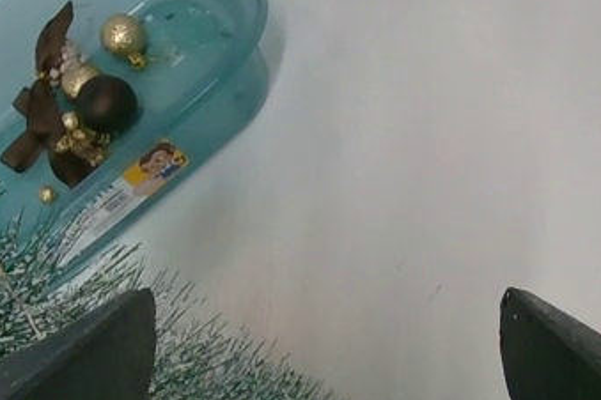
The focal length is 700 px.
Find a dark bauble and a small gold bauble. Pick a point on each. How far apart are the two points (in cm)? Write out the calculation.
Dark bauble: pixel (107, 103), depth ≈ 53.7 cm
Small gold bauble: pixel (77, 76), depth ≈ 56.9 cm
Difference in the image plane ≈ 4.5 cm
Depth difference = 56.9 − 53.7 = 3.2 cm
Straight-line distance = √(difference in the image plane² + depth difference²) = √(4.5² + 3.2²) = 5.5 cm
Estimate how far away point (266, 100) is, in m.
0.532
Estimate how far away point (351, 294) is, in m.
0.441
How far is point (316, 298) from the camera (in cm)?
44.9
